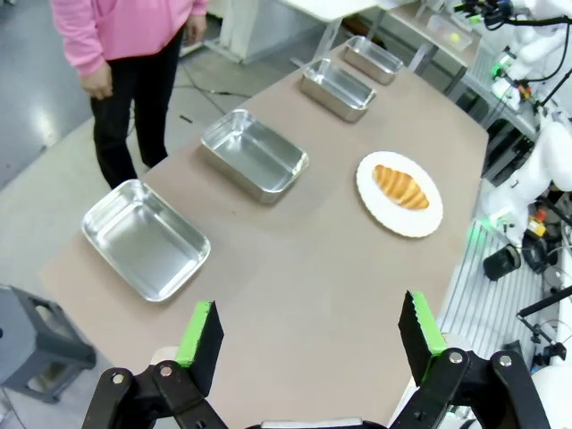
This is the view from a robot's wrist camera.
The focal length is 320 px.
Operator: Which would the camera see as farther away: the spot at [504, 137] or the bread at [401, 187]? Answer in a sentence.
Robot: Depth comparison of the spot at [504, 137] and the bread at [401, 187]: the farther is the spot at [504, 137].
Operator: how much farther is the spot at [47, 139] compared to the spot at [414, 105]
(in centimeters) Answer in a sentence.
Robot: Along the optical axis, the spot at [47, 139] is offset behind the spot at [414, 105] by 48.6 cm.
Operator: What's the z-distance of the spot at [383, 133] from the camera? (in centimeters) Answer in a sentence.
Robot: From where the picture was taken, the spot at [383, 133] is about 80.6 cm away.
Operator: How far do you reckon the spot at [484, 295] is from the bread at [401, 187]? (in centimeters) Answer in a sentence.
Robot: The direct distance between the spot at [484, 295] and the bread at [401, 187] works out to 47.3 cm.
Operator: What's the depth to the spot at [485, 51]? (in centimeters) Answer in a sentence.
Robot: The spot at [485, 51] appears at a camera distance of 193.6 cm.
